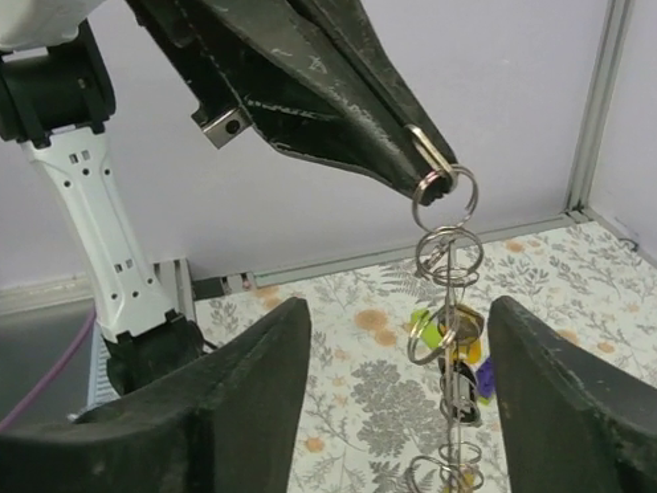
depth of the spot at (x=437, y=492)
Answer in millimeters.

577 mm

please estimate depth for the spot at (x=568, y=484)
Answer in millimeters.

78 mm

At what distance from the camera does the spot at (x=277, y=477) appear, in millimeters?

118 mm

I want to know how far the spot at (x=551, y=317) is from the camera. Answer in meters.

0.785 m

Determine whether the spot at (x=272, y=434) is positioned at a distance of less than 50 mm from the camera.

no

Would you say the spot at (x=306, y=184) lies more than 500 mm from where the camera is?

yes

